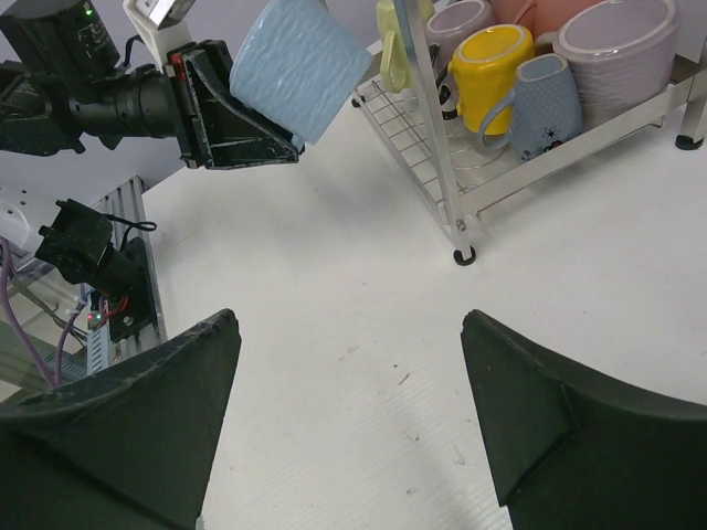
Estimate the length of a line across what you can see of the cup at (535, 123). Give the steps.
Physical size ≈ 7.4 cm
Endpoints: (515, 81), (548, 150)
Size in the image = sqrt((548 - 515)^2 + (150 - 81)^2) = 76 px
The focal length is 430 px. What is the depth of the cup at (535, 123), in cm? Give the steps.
Depth = focal length * physical size / size in the image = 430 * 7.4 / 76 = 41.9 cm
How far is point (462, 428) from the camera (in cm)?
36.7
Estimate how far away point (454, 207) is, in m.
0.40
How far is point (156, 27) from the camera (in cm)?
33.3
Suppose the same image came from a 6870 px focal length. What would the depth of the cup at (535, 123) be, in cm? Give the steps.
Depth = focal length * physical size / size in the image = 6870 * 7.4 / 76 = 668.9 cm
